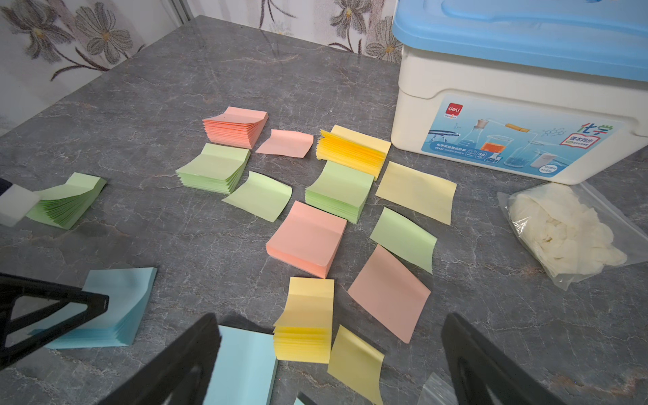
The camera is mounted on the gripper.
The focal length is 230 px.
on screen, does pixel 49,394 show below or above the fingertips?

Below.

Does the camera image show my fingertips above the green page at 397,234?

No.

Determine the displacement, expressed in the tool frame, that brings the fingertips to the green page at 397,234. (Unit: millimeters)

87 right; 88 down; 188 forward

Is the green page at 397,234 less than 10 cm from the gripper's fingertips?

No.

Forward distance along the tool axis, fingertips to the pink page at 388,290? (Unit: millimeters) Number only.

131

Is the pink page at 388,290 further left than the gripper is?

No.

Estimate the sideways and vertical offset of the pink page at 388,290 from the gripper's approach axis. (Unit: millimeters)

67 right; 122 down

